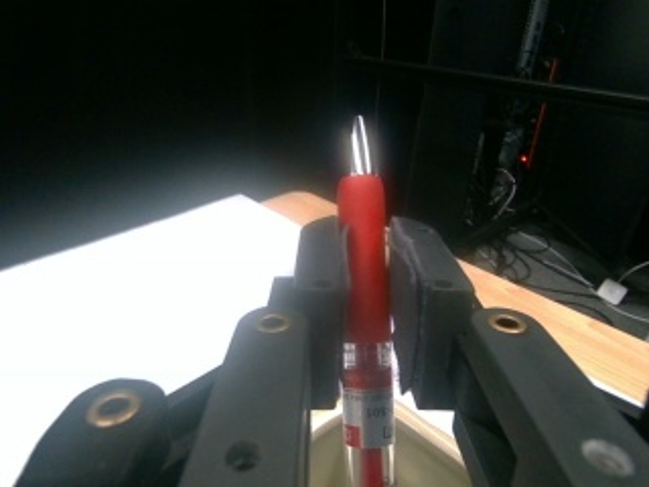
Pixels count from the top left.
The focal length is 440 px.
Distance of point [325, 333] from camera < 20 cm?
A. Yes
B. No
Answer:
A
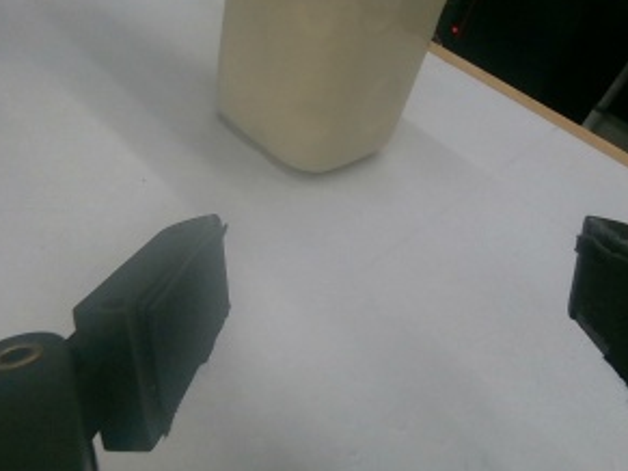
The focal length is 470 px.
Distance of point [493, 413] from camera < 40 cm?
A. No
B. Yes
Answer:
B
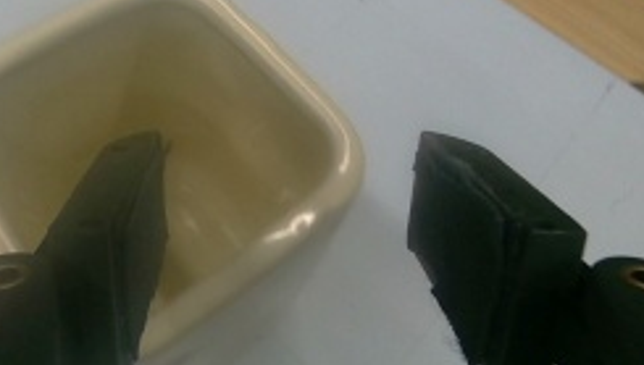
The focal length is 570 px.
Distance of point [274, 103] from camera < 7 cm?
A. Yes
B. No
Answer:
B
